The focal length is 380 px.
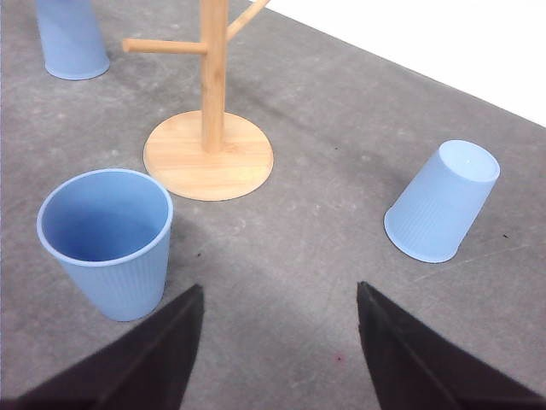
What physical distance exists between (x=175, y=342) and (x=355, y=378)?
259 mm

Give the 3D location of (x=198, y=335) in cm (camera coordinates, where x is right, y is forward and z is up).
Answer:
(-2.5, 11.6, -3.9)

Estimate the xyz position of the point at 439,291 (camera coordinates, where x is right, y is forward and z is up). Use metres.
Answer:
(0.157, 0.383, -0.087)

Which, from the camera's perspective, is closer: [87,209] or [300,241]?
[87,209]

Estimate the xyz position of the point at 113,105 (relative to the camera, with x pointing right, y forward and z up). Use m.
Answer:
(-0.214, 0.499, 0.127)

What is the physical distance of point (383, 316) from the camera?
10.1 centimetres

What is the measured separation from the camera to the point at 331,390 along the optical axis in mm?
307

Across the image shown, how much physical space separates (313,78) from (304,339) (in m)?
0.426

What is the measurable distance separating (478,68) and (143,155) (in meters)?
0.538

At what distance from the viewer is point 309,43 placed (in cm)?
69.1

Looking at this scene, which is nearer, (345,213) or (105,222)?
(105,222)

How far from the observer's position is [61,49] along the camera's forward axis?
19.49 inches

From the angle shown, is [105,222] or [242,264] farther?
[242,264]

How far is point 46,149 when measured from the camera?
1.416 feet

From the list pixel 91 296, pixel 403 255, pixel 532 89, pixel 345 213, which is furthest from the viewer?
pixel 532 89

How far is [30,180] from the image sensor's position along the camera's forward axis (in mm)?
400

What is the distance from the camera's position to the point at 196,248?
0.375 m

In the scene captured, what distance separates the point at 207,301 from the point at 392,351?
26.8 centimetres

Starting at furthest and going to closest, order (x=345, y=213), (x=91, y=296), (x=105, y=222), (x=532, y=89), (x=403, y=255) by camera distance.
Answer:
(x=532, y=89) > (x=345, y=213) > (x=403, y=255) > (x=105, y=222) > (x=91, y=296)

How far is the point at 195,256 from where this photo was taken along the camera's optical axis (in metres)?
0.369

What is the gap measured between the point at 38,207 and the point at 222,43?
0.238 meters

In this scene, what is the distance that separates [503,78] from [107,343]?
66.0 cm

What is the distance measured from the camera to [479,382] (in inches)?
2.84
